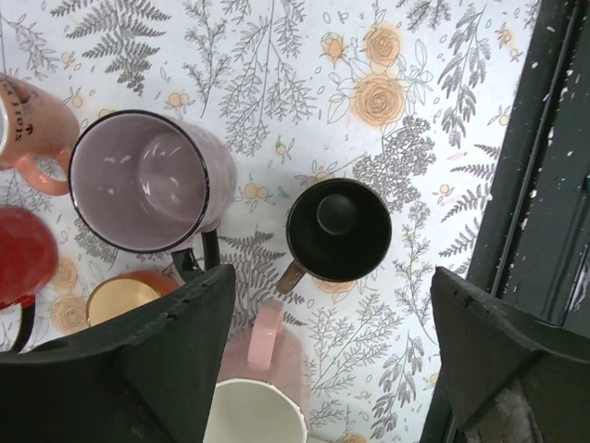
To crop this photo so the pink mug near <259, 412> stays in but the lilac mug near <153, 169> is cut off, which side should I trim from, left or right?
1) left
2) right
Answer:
1)
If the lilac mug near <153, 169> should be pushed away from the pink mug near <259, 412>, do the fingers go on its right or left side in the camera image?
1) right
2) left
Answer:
1)
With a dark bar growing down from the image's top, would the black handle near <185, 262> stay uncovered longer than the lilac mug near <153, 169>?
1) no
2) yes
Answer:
2)
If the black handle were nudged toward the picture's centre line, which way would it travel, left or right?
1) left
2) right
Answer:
2)
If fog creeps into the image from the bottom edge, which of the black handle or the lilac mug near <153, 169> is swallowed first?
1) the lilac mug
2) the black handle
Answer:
2)
